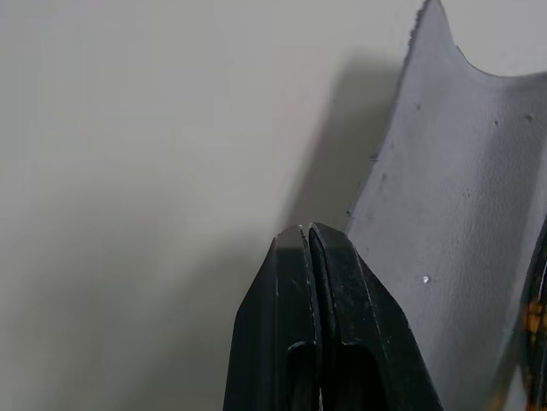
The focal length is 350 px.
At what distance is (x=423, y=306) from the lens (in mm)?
116

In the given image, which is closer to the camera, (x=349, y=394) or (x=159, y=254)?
(x=349, y=394)

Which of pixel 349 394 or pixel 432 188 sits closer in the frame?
pixel 349 394

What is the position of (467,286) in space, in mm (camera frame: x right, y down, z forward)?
(66, 28, 120)

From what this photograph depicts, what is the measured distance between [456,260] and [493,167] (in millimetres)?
40

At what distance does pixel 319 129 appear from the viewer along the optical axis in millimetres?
141

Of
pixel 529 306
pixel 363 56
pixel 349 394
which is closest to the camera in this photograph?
pixel 349 394

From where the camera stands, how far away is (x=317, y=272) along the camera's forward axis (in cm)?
7.1

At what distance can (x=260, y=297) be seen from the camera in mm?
66

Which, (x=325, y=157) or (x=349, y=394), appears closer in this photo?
(x=349, y=394)

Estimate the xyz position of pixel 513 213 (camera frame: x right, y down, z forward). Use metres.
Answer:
(0.087, 0.003, 0.126)

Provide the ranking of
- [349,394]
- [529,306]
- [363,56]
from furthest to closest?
[363,56], [529,306], [349,394]

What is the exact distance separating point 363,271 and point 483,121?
0.102m

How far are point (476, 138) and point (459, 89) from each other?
20mm

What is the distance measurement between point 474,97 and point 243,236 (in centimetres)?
10.5

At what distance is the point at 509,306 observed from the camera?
0.115 m

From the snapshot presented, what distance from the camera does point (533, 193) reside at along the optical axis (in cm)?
12.7

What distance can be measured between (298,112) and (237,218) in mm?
51

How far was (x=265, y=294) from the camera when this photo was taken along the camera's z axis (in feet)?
0.216

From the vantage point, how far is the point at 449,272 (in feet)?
0.396

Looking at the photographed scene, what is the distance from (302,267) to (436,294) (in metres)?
0.071

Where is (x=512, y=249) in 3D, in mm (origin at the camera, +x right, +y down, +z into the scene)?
(84, 16, 122)

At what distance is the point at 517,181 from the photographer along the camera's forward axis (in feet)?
0.426
